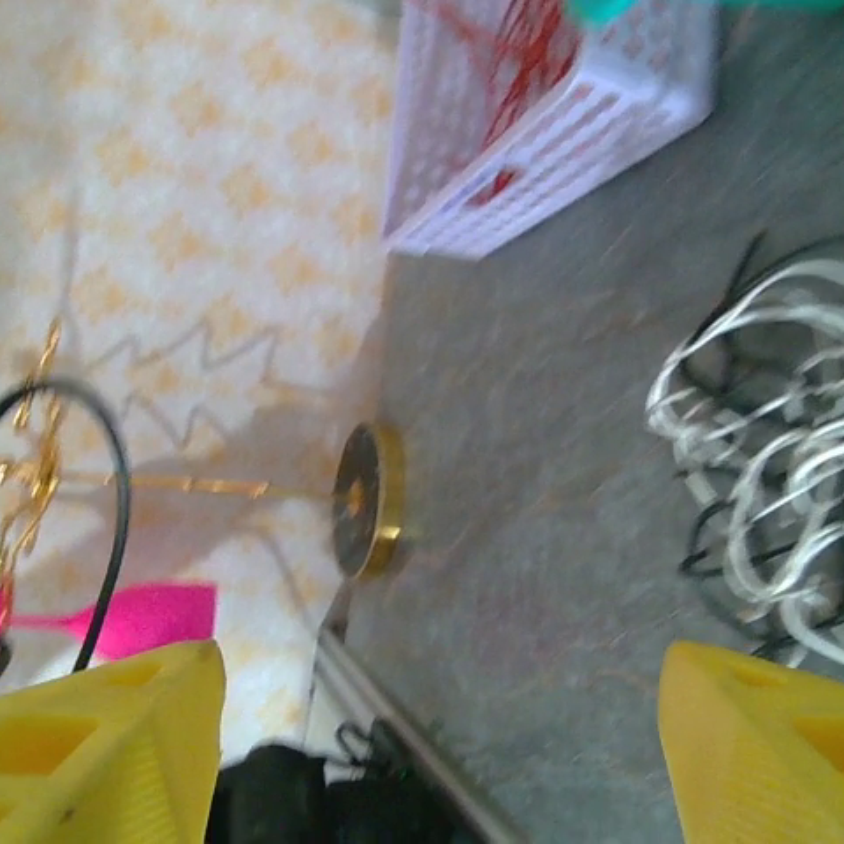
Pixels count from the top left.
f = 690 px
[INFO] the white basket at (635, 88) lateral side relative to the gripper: Right.
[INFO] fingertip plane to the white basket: 0.270 m.
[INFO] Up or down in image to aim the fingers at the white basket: Up.
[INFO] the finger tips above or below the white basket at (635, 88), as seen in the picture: Below.
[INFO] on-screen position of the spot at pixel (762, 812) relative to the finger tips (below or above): Below.
